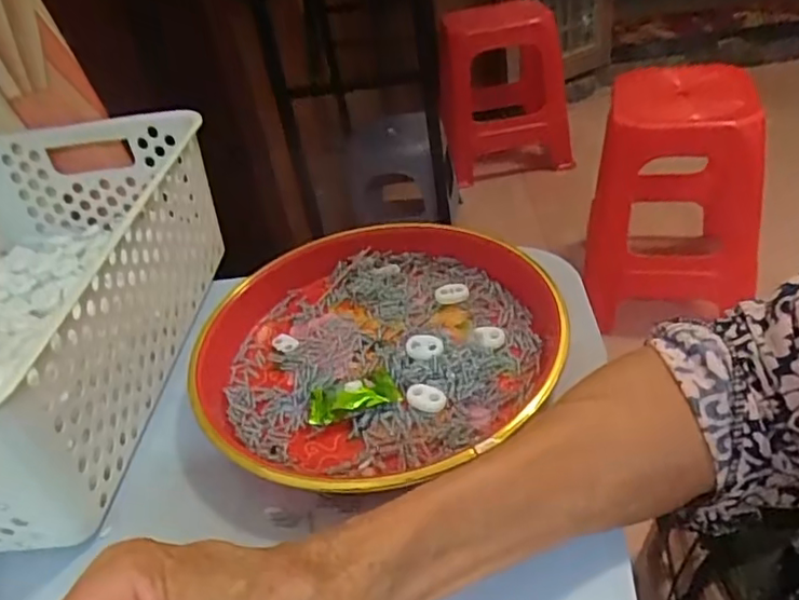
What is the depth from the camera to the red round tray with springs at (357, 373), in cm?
39.5
